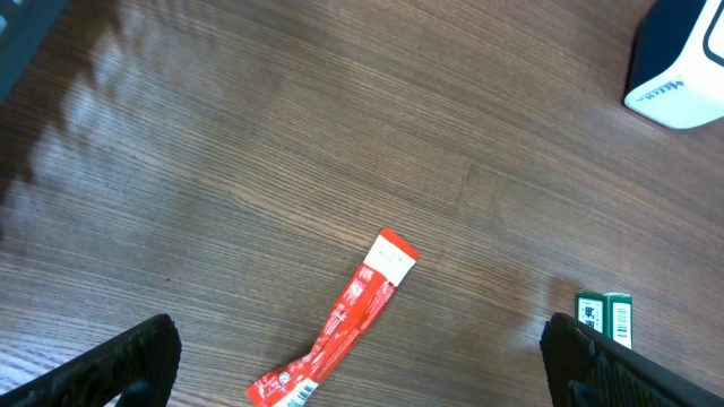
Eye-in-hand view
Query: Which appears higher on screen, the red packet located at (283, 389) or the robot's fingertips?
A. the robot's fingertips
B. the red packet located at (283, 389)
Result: A. the robot's fingertips
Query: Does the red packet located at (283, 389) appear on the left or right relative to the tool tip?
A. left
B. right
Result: A. left
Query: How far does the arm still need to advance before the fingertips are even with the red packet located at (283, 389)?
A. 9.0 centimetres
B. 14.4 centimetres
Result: A. 9.0 centimetres
